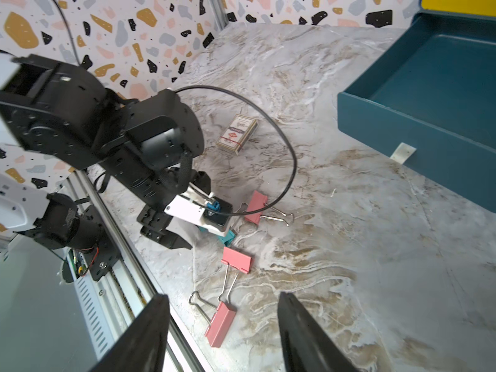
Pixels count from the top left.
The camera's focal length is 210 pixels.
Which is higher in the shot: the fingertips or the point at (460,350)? The fingertips
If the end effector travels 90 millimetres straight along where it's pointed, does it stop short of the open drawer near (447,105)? Yes
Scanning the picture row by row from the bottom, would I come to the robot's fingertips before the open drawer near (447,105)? Yes
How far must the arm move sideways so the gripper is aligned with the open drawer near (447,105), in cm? 27.0 centimetres right
